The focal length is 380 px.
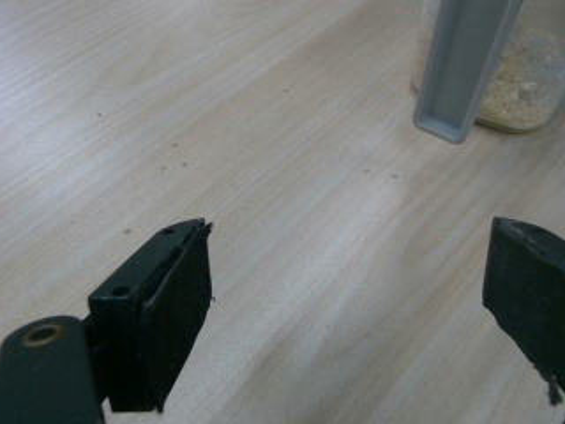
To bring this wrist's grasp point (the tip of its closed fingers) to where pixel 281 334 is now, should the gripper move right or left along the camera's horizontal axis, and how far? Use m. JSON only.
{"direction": "left", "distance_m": 0.021}

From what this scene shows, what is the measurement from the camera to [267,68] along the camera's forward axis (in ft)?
0.700

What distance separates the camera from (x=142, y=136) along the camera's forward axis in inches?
7.58

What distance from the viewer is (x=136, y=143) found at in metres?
0.190

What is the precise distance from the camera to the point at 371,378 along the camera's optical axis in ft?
0.393

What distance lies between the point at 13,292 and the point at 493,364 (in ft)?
0.569

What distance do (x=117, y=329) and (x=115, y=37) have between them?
232 millimetres

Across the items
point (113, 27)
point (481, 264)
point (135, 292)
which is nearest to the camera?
point (135, 292)

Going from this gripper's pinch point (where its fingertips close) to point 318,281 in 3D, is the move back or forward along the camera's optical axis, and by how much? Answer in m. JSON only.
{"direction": "forward", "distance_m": 0.029}

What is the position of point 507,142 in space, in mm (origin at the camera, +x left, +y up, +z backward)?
(-103, 32, -166)

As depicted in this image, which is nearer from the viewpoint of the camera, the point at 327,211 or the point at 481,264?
the point at 481,264

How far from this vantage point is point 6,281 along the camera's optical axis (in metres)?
0.155

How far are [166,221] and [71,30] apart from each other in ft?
0.564

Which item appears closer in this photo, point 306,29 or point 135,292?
point 135,292

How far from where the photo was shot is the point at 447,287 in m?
0.133

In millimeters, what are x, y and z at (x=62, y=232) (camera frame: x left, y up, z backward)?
(90, -8, -165)

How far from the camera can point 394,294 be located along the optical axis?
5.28 inches

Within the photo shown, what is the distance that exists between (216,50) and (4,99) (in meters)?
0.117

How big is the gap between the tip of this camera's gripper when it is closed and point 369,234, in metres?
0.040

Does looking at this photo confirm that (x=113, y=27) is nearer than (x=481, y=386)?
No

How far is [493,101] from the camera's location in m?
0.159

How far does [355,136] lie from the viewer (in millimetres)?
178

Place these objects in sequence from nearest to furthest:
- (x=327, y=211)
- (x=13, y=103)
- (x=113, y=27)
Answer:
(x=327, y=211)
(x=13, y=103)
(x=113, y=27)

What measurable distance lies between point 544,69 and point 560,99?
0.023 m

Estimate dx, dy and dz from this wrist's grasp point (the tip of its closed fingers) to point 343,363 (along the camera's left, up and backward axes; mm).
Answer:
(1, -43, -13)

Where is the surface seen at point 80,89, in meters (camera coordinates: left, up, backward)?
(0.110, 0.067, -0.218)

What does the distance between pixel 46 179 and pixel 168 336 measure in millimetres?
144
